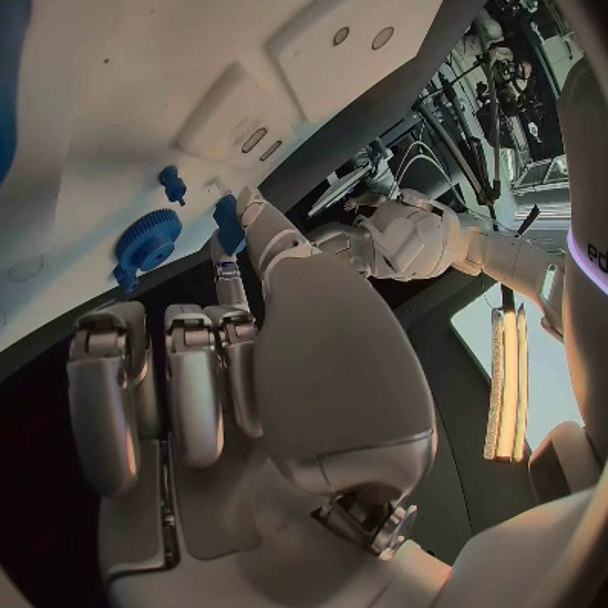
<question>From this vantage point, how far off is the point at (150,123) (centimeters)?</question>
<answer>Around 6.2 cm</answer>
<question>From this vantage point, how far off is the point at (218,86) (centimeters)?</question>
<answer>Around 7.3 cm</answer>
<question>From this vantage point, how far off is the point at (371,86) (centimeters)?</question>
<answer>Around 18.8 cm</answer>
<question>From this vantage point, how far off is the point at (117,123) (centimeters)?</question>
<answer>Around 4.6 cm</answer>
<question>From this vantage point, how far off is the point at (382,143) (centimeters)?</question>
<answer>Around 107.1 cm</answer>
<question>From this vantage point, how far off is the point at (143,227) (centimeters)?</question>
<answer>Around 11.8 cm</answer>
